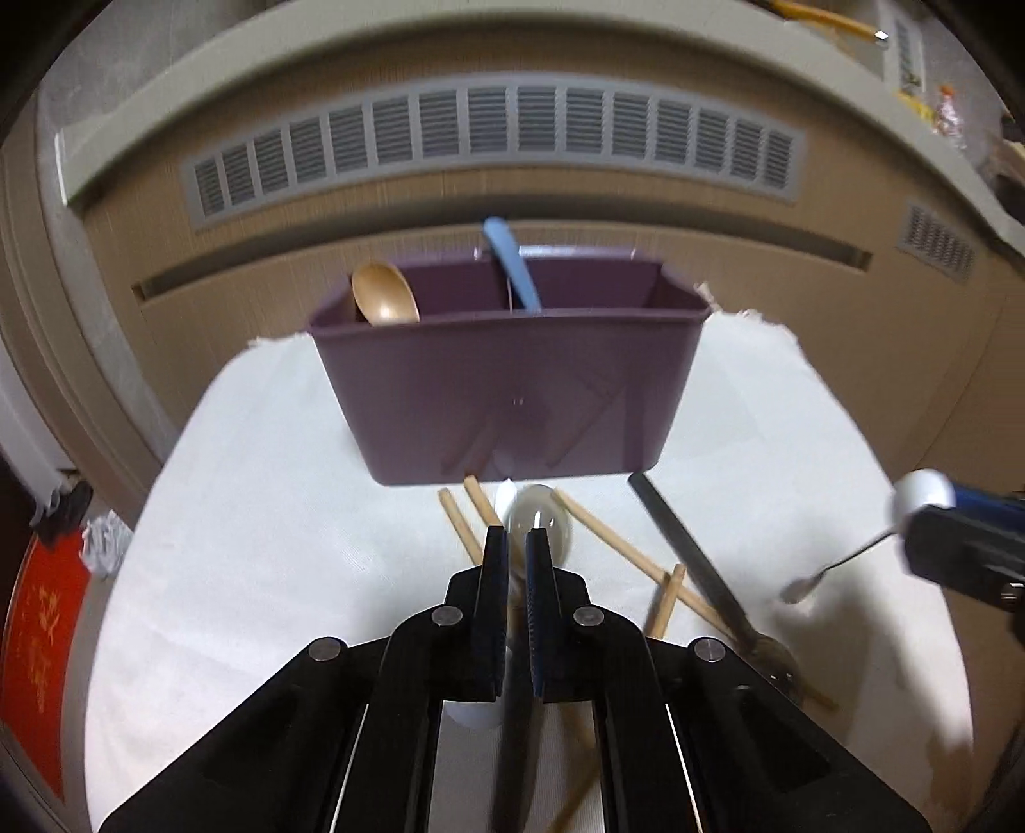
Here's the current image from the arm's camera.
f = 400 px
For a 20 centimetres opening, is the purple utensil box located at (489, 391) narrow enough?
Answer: Yes.
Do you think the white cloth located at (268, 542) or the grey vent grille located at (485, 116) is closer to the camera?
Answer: white cloth
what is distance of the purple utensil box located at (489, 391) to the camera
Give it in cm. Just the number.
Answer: 17.2
